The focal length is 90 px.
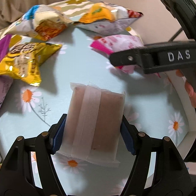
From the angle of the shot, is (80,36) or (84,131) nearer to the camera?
(84,131)

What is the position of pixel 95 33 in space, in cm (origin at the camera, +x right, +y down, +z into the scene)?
(-0.6, -16.5, 19.4)

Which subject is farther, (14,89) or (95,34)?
(95,34)

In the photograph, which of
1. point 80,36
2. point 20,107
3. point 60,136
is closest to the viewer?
point 60,136

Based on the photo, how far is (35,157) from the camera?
0.339 ft

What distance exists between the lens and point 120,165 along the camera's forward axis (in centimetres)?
11.6

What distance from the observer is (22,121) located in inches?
4.59

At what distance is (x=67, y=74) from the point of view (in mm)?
152

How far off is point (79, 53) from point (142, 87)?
5.54 inches

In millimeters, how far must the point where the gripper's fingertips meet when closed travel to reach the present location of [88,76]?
70

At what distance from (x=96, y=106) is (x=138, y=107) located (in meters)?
0.085

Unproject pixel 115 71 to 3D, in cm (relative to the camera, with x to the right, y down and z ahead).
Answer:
(3.3, -5.0, 16.5)

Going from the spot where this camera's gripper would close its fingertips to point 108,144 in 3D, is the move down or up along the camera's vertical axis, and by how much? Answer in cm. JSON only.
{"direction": "down", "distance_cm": 2.3}

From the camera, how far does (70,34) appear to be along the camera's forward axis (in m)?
0.185

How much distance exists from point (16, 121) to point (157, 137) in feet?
0.850

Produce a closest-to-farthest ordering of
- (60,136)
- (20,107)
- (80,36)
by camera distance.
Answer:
(60,136)
(20,107)
(80,36)

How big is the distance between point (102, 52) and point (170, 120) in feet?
0.682

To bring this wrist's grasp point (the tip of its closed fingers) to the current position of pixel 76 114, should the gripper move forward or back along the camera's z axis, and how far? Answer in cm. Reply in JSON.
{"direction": "back", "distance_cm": 3.2}

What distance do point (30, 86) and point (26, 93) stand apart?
15 mm

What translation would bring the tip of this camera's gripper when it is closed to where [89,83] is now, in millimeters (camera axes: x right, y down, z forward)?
(-8, -51, 20)

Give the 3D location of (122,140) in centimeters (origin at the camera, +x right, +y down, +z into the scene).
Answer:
(3.8, 6.7, 12.9)

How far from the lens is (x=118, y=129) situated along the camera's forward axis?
0.097 metres

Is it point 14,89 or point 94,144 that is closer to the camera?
point 94,144

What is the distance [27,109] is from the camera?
124mm

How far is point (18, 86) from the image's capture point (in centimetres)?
13.1

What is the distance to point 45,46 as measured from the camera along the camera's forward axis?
0.132 metres

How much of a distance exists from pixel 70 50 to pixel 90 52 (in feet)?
0.137
